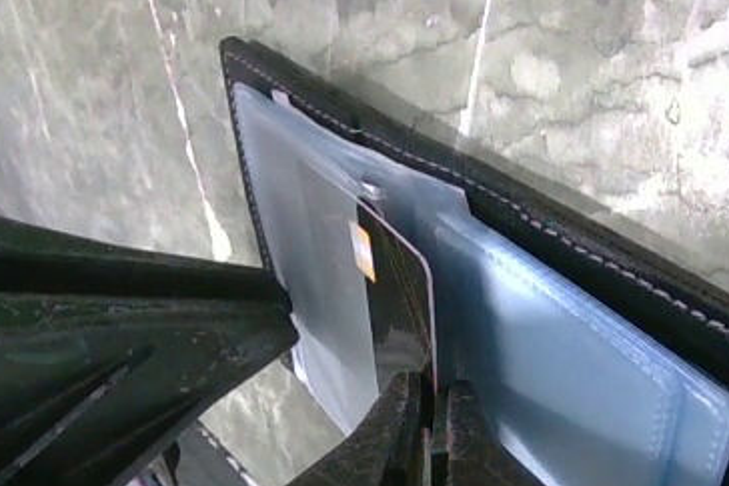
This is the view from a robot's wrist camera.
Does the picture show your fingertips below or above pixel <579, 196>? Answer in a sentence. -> In the picture, the fingertips are below pixel <579, 196>.
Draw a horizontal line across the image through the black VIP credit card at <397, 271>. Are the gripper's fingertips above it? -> No.
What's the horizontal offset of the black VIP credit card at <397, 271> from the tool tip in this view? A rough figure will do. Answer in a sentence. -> Measured left/right from the fingertips, the black VIP credit card at <397, 271> sits 10mm left.
